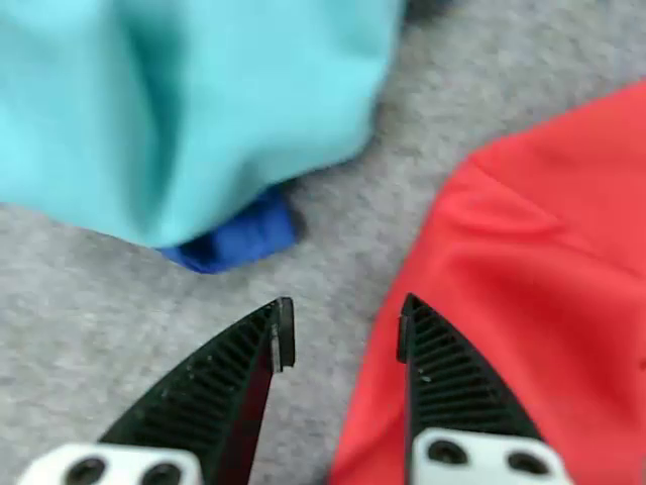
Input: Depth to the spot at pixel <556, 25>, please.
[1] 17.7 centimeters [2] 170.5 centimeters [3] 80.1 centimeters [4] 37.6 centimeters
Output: [1]
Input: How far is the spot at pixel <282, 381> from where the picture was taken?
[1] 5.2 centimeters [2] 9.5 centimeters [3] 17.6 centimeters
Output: [3]
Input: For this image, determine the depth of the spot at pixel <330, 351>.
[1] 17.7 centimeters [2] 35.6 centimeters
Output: [1]
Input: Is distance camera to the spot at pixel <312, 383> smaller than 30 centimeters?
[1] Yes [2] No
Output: [1]
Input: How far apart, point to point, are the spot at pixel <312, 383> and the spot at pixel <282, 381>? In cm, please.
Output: 1.2 centimeters
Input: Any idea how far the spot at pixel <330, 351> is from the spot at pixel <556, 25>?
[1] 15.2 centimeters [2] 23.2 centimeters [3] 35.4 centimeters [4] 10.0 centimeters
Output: [1]
